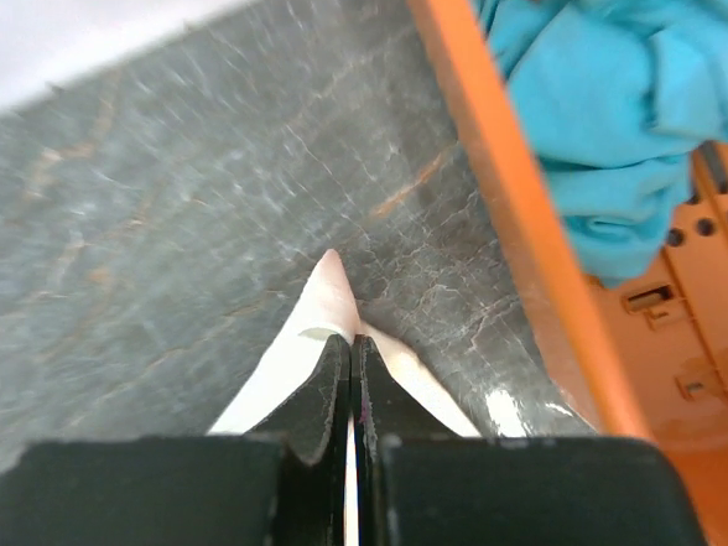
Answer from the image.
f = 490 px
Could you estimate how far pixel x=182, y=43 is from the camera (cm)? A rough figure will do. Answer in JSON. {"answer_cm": 32}
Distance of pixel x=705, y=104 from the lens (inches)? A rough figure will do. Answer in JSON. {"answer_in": 9}
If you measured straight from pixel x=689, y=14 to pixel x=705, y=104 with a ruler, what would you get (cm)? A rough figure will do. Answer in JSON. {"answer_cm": 4}
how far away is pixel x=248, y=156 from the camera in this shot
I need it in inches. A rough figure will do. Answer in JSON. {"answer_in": 12}
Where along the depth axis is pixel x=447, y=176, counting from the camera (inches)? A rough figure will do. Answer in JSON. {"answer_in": 11}
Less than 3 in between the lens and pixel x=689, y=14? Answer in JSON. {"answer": false}
